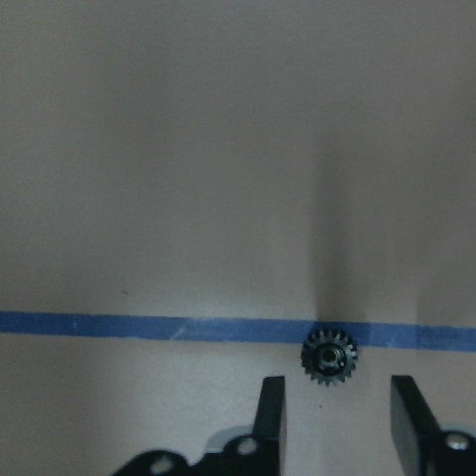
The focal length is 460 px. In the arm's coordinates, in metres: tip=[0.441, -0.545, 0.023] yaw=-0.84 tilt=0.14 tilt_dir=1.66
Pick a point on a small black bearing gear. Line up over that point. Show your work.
Small black bearing gear: pixel (328, 351)
Where the gripper would land: (340, 381)
Offset right in the picture ≈ -0.004 m
Offset up in the picture ≈ 0.012 m
Picture right, in the arm's axes = (cos(yaw), sin(yaw)) = (cos(-0.84), sin(-0.84)) = (0.667, -0.745)
Picture up, in the arm's axes = (-sin(yaw), cos(yaw)) = (0.745, 0.667)
Move = offset right × picture right + offset up × picture up = -0.004 × (0.667, -0.745) + 0.012 × (0.745, 0.667) = (0.006, 0.011) m
Goal = tip + move = (0.441, -0.545) + (0.006, 0.011) = (0.447, -0.534) m
Length of the move = √(0.006² + 0.011²) = 0.013 m
Lined up before the move (within 0.02 m)? 0.013 < 0.02, so yes
